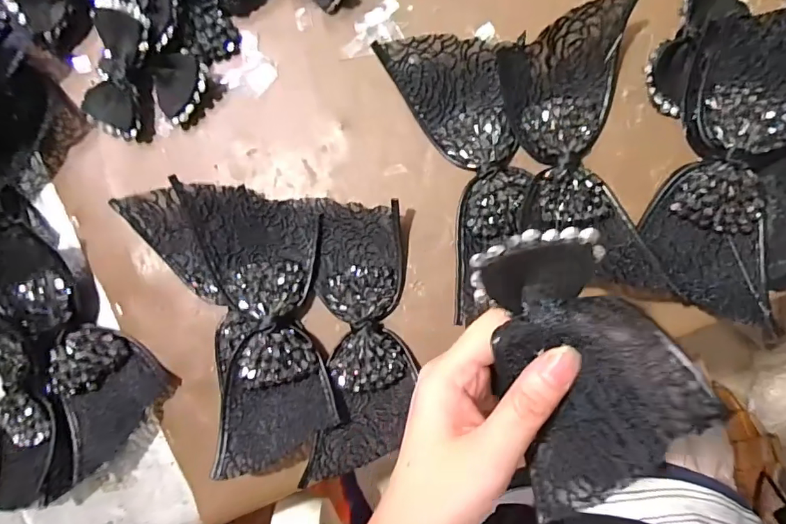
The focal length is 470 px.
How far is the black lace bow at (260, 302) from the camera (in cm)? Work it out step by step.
Endpoints: (170, 178), (279, 469)
Actual size ≈ 23.2 cm
Apparent size = √((279 - 170)² + (469 - 178)²) = 311 px
Distance = focal length · actual size / apparent size = 470 · 23.2 / 311 = 35.1 cm
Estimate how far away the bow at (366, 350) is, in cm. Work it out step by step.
Endpoints: (358, 204), (342, 476)
Actual size ≈ 20.1 cm
Apparent size = √((358 - 342)² + (476 - 204)²) = 272 px
Distance = focal length · actual size / apparent size = 470 · 20.1 / 272 = 34.7 cm
